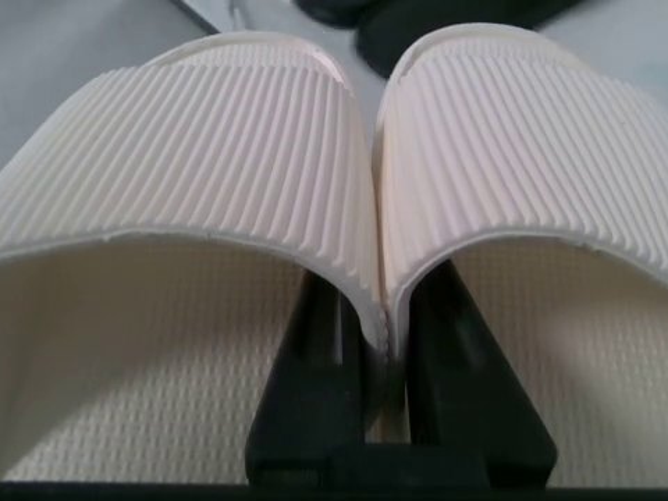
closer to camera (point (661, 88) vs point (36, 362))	point (36, 362)
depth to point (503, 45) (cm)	18
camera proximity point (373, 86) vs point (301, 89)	point (301, 89)
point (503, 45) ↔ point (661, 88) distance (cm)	16
